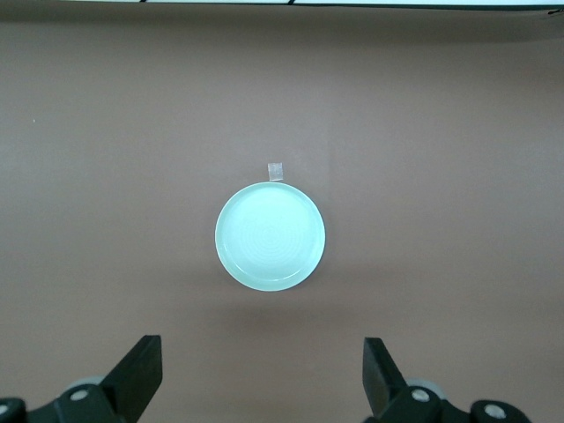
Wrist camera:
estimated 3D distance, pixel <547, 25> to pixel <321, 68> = 39.1cm
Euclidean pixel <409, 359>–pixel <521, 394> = 20.9cm
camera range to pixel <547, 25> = 57.8cm
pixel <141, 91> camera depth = 58.7cm
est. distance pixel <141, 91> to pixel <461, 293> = 66.1cm
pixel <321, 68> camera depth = 58.4cm
